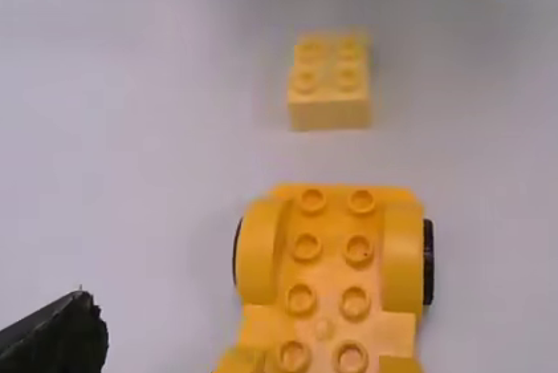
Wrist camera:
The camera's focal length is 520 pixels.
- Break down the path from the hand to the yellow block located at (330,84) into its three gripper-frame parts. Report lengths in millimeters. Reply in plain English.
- 7 millimetres to the left, 1 millimetre up and 120 millimetres forward from the fingertips.
